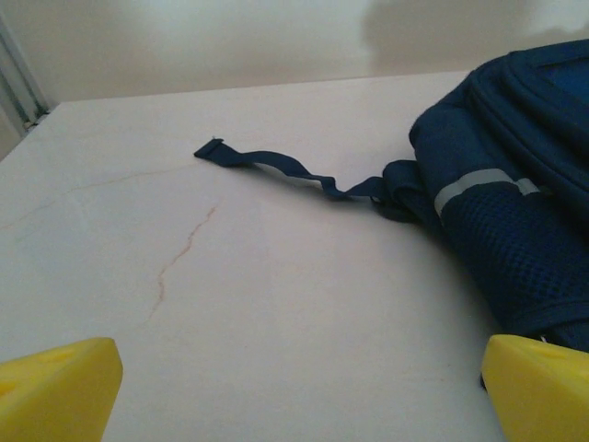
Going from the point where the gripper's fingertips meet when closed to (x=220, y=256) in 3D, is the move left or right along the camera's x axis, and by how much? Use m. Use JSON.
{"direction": "left", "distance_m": 0.048}

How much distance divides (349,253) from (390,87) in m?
0.272

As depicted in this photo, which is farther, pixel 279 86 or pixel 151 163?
pixel 279 86

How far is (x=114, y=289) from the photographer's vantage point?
0.210 metres

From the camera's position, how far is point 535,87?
0.686 ft

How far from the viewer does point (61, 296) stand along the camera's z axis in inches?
8.19

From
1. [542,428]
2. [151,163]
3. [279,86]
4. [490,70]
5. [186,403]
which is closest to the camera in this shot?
[542,428]

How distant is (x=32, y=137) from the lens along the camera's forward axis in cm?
36.9

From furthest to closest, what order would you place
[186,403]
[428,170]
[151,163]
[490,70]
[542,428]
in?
[151,163] → [490,70] → [428,170] → [186,403] → [542,428]

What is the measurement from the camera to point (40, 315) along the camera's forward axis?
0.199 metres

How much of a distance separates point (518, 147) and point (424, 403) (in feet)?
0.442

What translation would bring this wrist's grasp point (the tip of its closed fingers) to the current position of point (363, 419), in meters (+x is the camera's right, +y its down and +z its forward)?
(0.027, 0.049, 0.056)

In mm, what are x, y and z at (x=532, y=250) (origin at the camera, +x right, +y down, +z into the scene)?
(95, 13, 144)

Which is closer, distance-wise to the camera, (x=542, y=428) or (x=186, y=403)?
(x=542, y=428)

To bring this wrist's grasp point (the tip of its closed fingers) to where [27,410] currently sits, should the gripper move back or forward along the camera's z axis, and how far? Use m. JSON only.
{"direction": "back", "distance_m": 0.029}

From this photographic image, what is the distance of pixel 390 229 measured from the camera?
23.5 cm

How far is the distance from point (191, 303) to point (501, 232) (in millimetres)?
158

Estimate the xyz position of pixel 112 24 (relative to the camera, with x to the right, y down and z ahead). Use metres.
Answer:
(-0.210, -0.223, 0.411)

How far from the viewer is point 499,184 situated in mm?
172

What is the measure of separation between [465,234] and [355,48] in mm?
347

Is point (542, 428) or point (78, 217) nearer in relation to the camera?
point (542, 428)

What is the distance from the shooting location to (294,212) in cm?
25.4

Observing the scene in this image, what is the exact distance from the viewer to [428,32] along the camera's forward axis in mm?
432

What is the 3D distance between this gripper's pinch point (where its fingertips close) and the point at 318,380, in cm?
8.0

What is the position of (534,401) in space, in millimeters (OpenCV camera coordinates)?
(50, 38, 75)

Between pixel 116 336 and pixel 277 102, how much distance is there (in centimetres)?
29.4

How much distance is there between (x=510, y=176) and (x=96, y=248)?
25.0 centimetres
